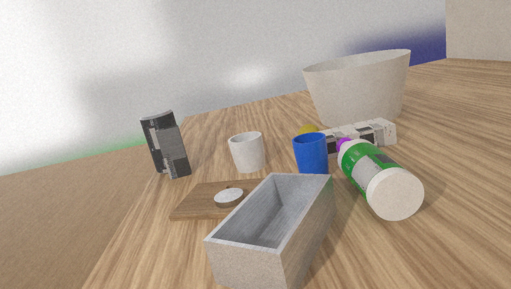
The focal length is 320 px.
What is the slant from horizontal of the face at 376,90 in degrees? 78 degrees
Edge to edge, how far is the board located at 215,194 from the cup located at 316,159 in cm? 3.9 centimetres
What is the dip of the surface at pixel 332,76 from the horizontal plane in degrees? 80 degrees
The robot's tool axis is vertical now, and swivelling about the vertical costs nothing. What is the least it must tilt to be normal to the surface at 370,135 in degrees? 90 degrees
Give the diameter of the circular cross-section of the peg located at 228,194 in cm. 4.3 centimetres
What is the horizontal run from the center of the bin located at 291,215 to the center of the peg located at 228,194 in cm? 12.8 centimetres
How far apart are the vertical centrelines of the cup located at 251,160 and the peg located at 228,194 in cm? 13.7 centimetres
